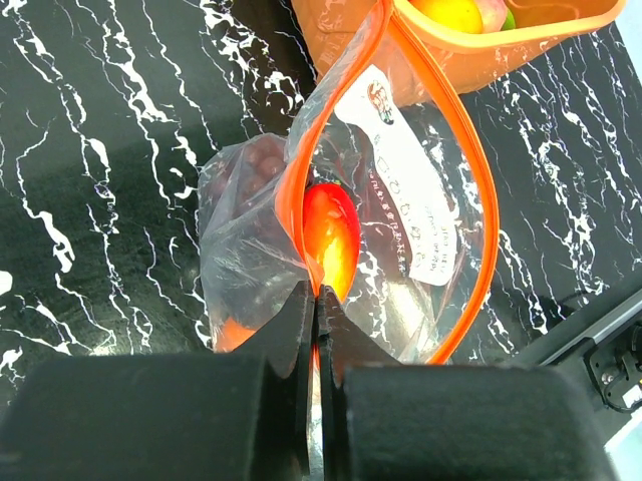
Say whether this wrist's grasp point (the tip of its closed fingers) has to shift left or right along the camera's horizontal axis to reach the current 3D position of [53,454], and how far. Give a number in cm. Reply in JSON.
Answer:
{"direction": "left", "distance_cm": 1.9}

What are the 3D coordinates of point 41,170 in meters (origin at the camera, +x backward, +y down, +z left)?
(-0.317, -0.060, 0.230)

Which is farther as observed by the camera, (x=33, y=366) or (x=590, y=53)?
(x=590, y=53)

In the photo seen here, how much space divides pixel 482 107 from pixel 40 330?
0.519 meters

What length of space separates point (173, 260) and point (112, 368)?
0.329 m

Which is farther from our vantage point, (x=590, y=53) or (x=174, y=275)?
(x=590, y=53)

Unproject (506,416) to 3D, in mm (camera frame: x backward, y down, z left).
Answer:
(-32, 14, -15)

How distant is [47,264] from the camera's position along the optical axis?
310mm

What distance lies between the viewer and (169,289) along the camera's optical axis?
33.9 centimetres

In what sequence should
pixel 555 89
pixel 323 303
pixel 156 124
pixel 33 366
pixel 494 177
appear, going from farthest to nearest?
pixel 555 89
pixel 494 177
pixel 156 124
pixel 33 366
pixel 323 303

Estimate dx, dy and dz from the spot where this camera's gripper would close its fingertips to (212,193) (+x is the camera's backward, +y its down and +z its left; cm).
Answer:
(-20.7, -6.5, 9.8)

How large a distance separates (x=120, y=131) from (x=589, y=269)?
0.578 metres

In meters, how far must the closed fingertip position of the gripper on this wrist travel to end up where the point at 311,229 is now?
0.149

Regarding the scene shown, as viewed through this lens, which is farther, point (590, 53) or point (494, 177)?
point (590, 53)

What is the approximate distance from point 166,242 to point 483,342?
1.165ft

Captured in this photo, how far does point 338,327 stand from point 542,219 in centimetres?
48.8

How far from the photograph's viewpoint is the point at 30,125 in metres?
0.319

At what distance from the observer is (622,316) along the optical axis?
0.526m

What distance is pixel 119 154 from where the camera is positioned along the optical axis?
0.339 metres

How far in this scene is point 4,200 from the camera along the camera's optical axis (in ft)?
1.004

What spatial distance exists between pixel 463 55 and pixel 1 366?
1.377 ft

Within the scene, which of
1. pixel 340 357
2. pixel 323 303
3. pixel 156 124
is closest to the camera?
pixel 340 357

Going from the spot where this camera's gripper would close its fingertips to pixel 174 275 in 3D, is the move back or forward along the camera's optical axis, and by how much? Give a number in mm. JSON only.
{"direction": "forward", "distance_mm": 193}

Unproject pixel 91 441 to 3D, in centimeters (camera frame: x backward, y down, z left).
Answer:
(-3.0, 1.6, 1.8)

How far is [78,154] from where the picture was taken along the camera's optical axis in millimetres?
328

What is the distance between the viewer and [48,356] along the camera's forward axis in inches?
11.91

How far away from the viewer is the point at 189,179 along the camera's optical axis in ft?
1.170
